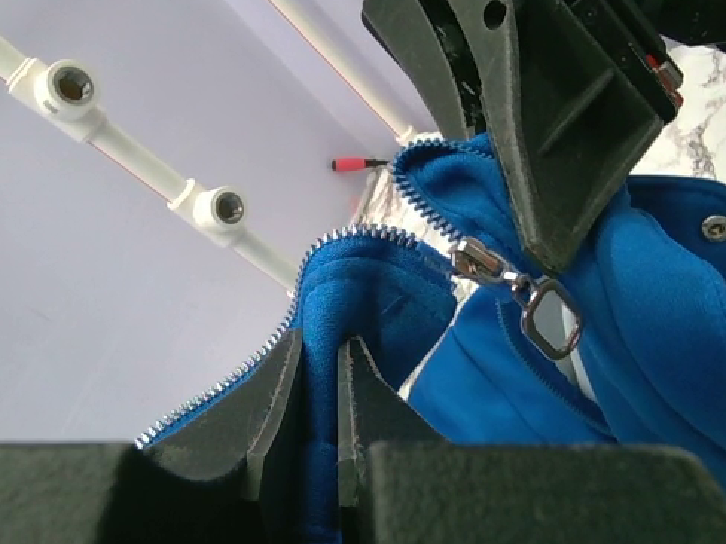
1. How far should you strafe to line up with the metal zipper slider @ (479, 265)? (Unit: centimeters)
right by 4.0 centimeters
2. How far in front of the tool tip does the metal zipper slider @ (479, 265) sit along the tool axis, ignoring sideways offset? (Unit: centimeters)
about 1.7 centimeters
